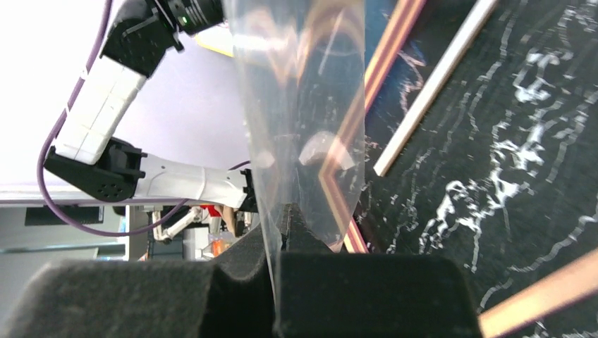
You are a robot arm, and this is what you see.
* **the point at (415, 177) vs the point at (221, 37) closest:** the point at (415, 177)
* **the point at (521, 99) range from camera:** 10.2 inches
* **depth of the point at (469, 80):** 12.1 inches
* **the point at (53, 146) farther than the point at (446, 20) by:** 3.6 inches
